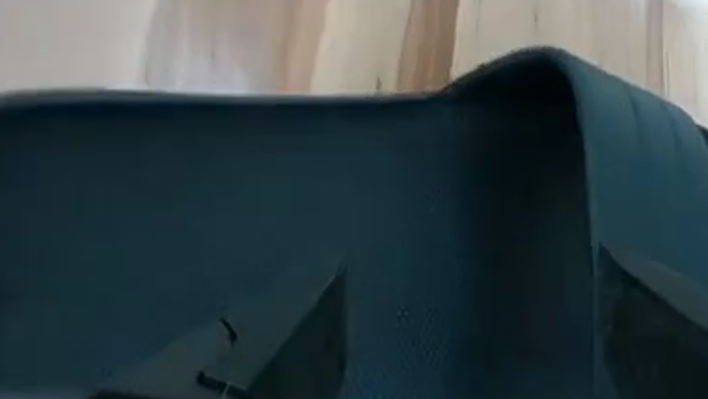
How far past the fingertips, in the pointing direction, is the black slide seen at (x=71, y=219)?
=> 0.029 m
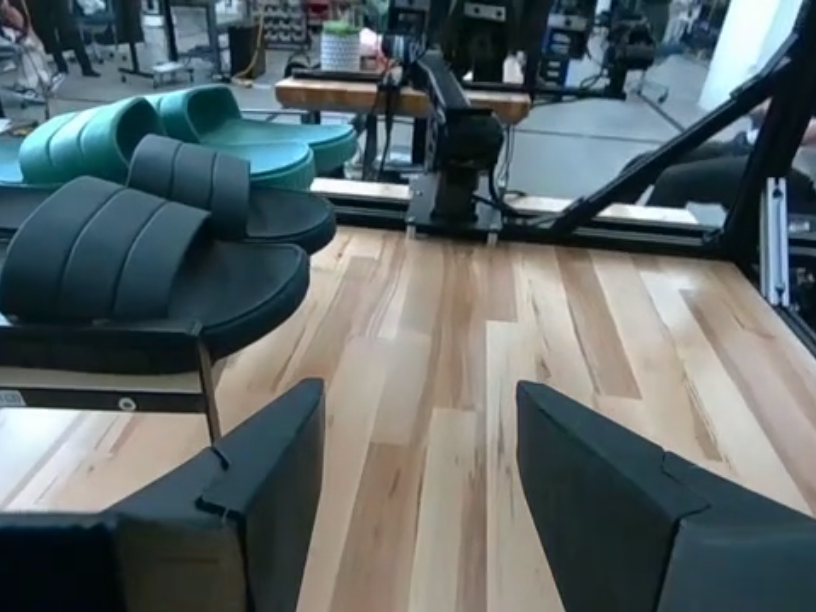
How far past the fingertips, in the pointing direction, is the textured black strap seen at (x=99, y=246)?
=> 0.139 m
